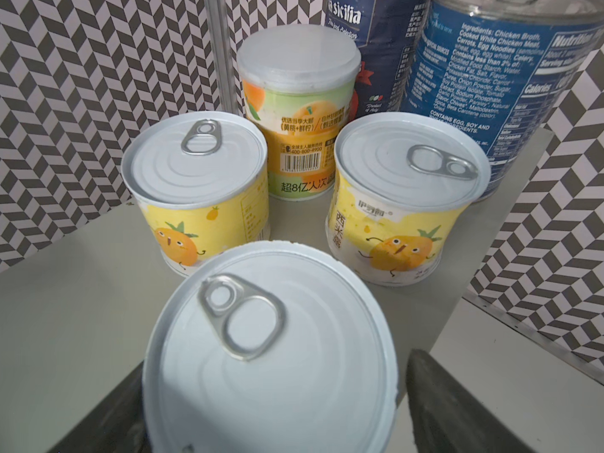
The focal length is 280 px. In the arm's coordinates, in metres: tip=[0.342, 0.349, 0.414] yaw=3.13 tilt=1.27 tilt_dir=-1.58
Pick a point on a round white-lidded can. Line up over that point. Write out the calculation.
Round white-lidded can: pixel (272, 367)
Spot straight below the gripper: (274, 377)
Offset right in the picture ≈ 0.000 m
Offset up in the picture ≈ -0.005 m (measured parallel to the ground, though from here the point appears above the landing spot)
Picture right, in the arm's axes = (cos(yaw), sin(yaw)) = (cos(3.13), sin(3.13)) = (-1.000, 0.012)
Picture up, in the arm's axes = (-sin(yaw), cos(yaw)) = (-0.012, -1.000)
Move = offset right * picture right + offset up * picture up = 0.000 * (-1.000, 0.012) + (-0.005) * (-0.012, -1.000) = (0.000, 0.005) m
Target = tip + move = (0.342, 0.349) + (0.000, 0.005) = (0.342, 0.354) m
Length of the move = sqrt(0.000^2 + 0.005^2) = 0.005 m
Lined up before the move (within 0.02 m)? 0.005 < 0.02, so yes
